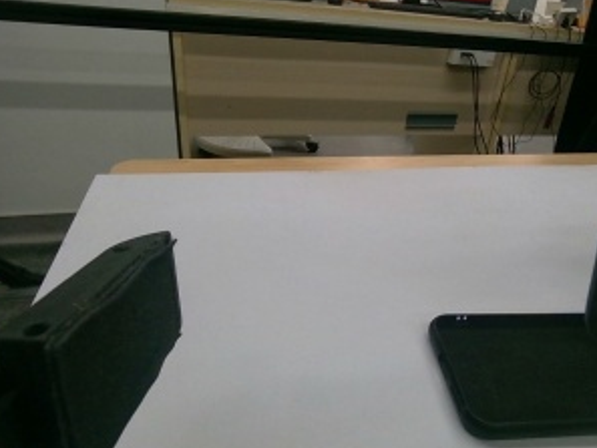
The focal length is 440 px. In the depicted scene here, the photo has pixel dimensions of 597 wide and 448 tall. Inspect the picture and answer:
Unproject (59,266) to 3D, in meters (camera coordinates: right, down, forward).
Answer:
(-0.154, 0.027, 0.296)

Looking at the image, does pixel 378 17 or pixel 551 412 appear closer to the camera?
pixel 551 412

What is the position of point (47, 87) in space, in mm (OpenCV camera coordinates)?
(-712, -390, 1300)

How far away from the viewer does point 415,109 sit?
5.215ft

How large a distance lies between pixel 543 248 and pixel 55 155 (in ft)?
4.686

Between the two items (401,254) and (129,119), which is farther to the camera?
(129,119)

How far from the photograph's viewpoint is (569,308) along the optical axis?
0.275 metres

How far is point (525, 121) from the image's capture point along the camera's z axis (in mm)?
1698

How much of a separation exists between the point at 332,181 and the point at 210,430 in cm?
29.3

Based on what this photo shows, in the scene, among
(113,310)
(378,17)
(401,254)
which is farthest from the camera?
(378,17)

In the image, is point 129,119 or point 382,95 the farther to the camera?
point 382,95

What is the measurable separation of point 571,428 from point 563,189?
340 millimetres

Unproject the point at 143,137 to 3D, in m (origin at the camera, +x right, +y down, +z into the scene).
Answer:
(-0.486, -0.274, 1.425)

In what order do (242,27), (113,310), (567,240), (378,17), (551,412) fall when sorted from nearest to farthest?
1. (113,310)
2. (551,412)
3. (567,240)
4. (242,27)
5. (378,17)

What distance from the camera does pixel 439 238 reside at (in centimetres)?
35.4

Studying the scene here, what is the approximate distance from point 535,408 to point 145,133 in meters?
1.405

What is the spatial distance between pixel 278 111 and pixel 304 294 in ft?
4.259

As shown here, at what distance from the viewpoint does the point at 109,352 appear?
7.2 cm

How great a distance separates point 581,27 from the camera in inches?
60.99

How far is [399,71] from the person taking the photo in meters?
1.506

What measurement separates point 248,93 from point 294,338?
131.6 centimetres

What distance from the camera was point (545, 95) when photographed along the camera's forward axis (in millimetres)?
1660

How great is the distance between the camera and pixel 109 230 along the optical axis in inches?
13.44
